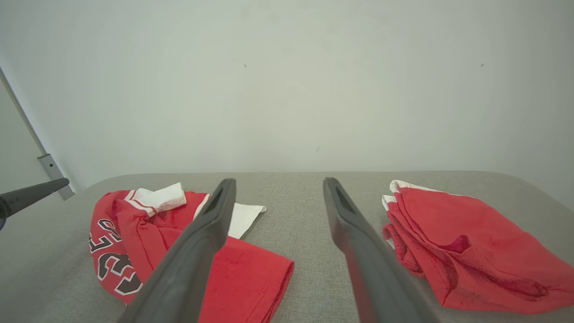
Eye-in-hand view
Prompt: Using depth, how far is the surface at column 360, row 78 from the surface at column 478, row 155?
Response: Approximately 0.374 m.

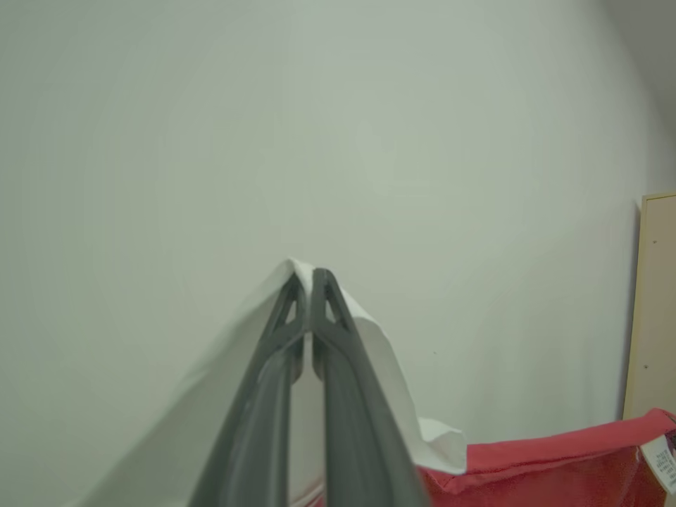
Prompt: Using depth, how far is the surface at column 499, row 334 from the surface at column 147, row 341?
Response: Approximately 0.754 m.

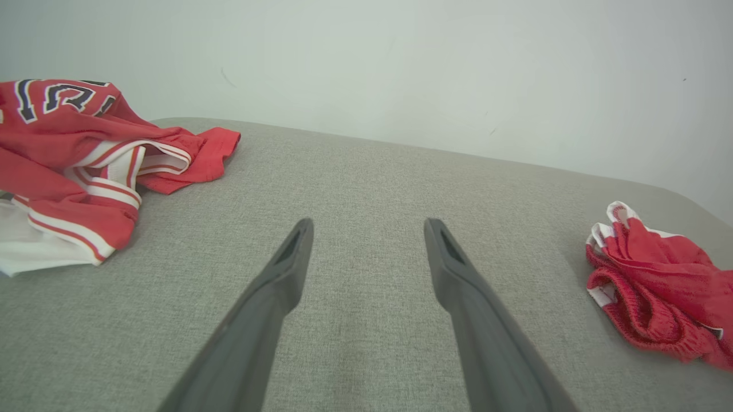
Prompt: Using depth, how far is the surface at column 292, row 41 from the surface at column 505, row 265?
Response: Approximately 0.508 m.

